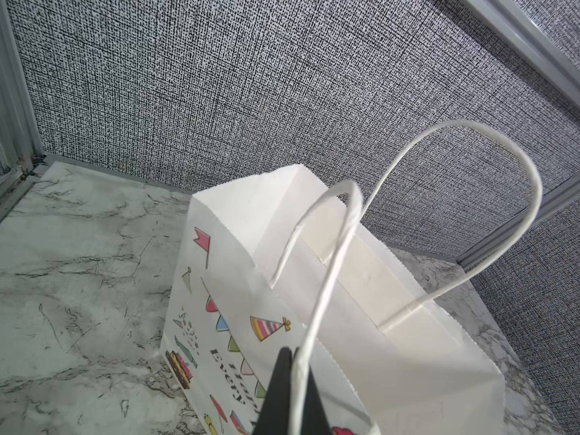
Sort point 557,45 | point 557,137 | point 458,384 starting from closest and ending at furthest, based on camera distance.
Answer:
point 458,384 < point 557,45 < point 557,137

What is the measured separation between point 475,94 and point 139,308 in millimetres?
655

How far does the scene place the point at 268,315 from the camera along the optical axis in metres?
0.124

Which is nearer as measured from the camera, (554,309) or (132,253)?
(132,253)

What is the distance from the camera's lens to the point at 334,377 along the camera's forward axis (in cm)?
10.1

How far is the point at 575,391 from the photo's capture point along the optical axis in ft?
1.909

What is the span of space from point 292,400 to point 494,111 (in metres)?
0.639

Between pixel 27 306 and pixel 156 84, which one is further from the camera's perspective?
pixel 156 84

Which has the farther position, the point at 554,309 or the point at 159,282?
the point at 554,309

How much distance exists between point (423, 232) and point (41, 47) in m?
0.864

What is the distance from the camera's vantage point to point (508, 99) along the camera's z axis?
478 mm

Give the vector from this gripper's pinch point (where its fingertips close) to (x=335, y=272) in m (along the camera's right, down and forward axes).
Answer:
(0.020, -0.030, 0.002)

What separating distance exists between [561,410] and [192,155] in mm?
1006

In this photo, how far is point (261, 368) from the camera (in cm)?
14.3

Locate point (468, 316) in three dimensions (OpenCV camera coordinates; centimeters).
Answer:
(48.0, 24.8, 66.6)

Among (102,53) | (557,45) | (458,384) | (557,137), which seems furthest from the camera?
(557,137)

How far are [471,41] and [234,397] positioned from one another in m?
0.563

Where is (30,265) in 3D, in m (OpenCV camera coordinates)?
(-0.324, 0.055, 0.300)

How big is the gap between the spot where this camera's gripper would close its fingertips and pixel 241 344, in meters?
0.069

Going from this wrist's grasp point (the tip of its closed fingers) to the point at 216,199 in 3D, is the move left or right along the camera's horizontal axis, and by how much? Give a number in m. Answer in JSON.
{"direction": "left", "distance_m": 0.047}

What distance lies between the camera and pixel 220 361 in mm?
183

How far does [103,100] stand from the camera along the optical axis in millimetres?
386

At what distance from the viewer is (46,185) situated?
1.210ft

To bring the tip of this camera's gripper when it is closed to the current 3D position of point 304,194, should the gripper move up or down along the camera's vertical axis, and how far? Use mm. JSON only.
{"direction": "up", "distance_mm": 69}

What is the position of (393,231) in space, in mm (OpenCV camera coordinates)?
(292, 37, 694)

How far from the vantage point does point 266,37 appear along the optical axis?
14.19 inches

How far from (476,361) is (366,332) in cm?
7.8
